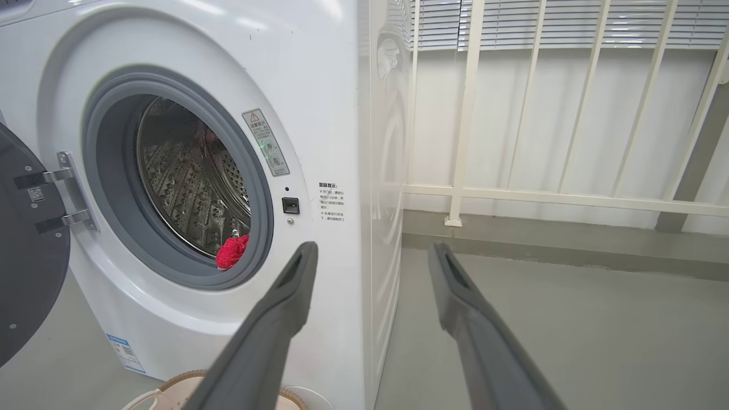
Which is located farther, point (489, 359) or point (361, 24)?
point (361, 24)

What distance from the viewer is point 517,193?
3.861 feet

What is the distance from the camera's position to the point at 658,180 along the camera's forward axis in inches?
43.20

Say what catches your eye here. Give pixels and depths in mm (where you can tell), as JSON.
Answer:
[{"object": "white railing", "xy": [512, 193], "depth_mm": 1182}, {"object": "red garment", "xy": [232, 252]}]

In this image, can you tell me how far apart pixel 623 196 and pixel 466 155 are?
70.5cm

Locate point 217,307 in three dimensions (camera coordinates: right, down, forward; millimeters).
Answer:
(-258, 141, 489)

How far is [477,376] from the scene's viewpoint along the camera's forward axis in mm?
67

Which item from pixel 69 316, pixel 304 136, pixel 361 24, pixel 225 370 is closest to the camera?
pixel 225 370

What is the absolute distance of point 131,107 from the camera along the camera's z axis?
420 millimetres

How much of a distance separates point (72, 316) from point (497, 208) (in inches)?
67.61

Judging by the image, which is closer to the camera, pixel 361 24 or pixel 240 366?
pixel 240 366

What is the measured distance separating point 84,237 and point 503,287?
113.5 centimetres

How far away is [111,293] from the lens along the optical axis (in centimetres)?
52.7

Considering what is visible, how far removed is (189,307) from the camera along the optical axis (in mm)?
509

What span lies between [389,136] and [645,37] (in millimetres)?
1148

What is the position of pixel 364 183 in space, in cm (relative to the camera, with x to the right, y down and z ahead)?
(0.1, -5.4, 33.1)

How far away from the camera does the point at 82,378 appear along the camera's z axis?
65.5 centimetres

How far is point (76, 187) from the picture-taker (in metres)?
0.452
